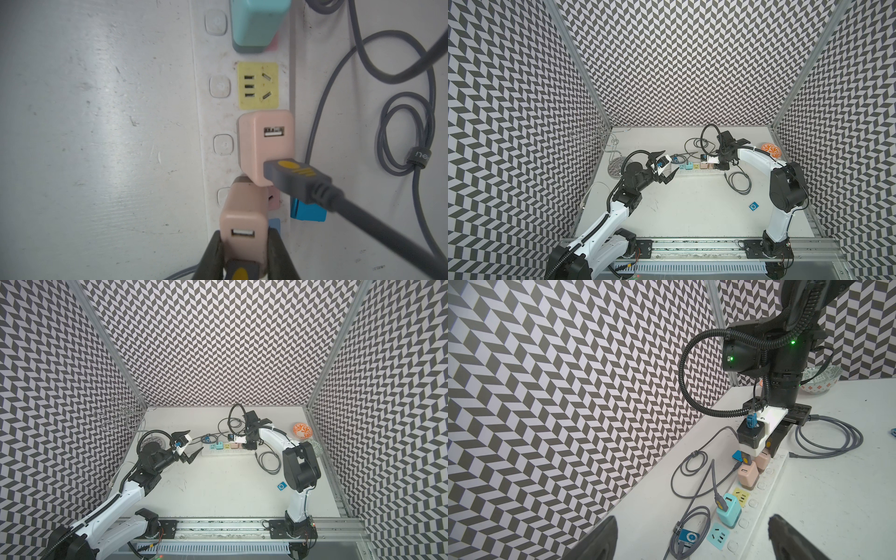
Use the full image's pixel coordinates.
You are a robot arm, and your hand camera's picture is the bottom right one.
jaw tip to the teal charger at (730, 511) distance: 9 in
